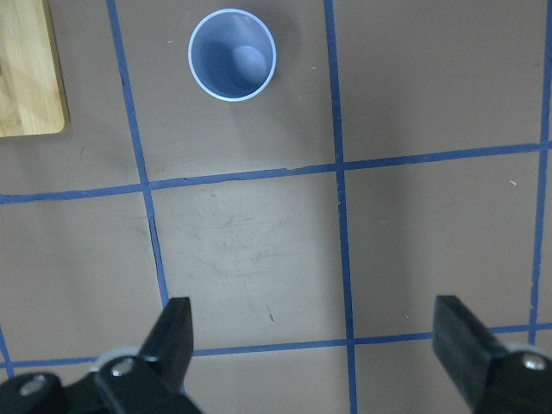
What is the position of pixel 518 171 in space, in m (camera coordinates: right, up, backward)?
(0.282, 0.041, -0.482)

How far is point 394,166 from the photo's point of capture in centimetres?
48.4

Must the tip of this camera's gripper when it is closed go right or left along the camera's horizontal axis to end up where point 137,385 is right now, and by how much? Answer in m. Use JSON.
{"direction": "left", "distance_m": 0.045}

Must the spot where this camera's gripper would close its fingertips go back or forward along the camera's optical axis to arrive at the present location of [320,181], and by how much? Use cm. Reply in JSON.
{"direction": "forward", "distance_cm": 33.1}

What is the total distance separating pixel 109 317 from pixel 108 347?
4.5 cm

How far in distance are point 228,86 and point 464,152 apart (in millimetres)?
285

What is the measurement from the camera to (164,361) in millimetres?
112

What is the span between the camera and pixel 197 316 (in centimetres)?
53.8

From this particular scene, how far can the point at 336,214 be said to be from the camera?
500 millimetres

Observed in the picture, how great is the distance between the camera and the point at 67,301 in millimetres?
537

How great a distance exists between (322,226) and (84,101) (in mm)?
320

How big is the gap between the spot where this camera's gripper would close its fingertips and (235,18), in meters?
0.304

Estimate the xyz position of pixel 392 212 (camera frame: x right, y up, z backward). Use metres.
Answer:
(0.134, -0.008, -0.498)

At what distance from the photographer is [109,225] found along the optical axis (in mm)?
510

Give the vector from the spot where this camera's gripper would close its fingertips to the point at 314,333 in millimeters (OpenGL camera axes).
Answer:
(31, -132, -381)

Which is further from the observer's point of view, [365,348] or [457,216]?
[365,348]

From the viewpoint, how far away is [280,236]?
1.669 ft

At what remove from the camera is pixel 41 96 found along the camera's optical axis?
1.528ft

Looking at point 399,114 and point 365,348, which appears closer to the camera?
point 399,114

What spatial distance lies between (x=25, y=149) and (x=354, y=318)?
1.526ft

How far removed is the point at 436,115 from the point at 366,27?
0.420 feet

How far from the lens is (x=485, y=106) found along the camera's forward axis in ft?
1.524

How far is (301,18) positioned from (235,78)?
3.90 inches

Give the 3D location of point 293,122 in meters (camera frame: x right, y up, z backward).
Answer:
(0.013, 0.097, -0.475)
